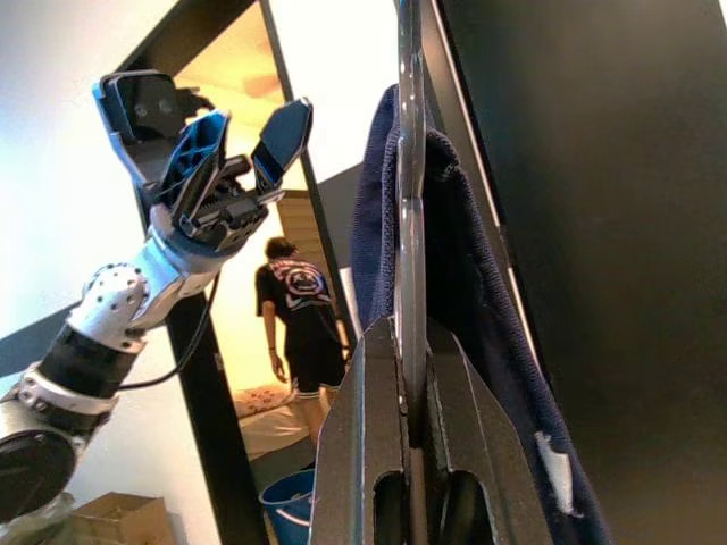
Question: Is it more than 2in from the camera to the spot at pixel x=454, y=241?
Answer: yes

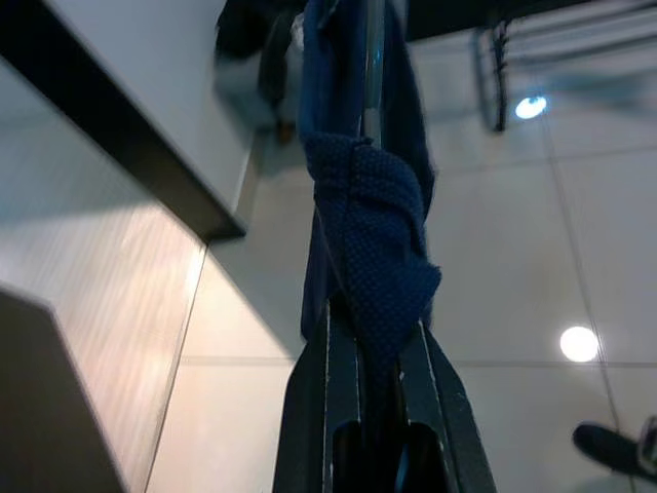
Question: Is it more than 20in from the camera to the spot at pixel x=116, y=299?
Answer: yes

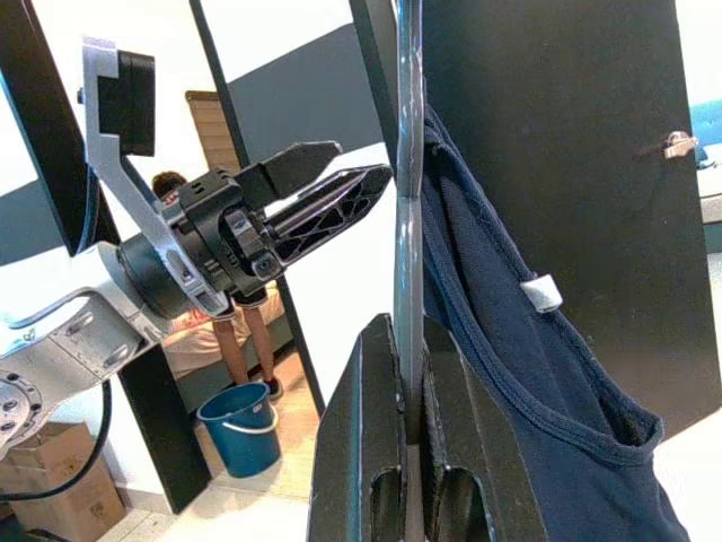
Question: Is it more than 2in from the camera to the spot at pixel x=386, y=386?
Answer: yes

